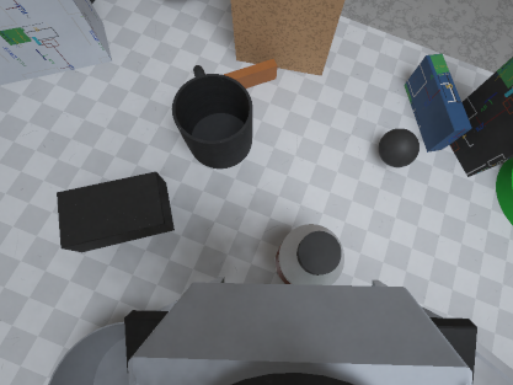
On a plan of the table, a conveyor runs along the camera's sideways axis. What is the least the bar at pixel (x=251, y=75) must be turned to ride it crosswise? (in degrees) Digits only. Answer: 68
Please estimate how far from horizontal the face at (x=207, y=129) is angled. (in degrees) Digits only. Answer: 0
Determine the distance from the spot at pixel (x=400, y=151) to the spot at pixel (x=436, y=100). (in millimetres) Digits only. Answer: 73
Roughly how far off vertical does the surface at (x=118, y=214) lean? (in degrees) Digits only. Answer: 90
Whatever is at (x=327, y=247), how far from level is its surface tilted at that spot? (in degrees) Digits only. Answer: 0
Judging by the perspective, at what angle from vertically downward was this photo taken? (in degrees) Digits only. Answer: 16
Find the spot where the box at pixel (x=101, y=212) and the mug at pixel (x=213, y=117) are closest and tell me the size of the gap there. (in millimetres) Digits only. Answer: 39
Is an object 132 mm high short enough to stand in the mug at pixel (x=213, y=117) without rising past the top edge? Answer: No
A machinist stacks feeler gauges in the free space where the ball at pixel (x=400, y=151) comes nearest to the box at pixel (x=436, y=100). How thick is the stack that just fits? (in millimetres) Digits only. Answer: 23
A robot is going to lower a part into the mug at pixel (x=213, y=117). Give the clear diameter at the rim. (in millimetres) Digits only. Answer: 67
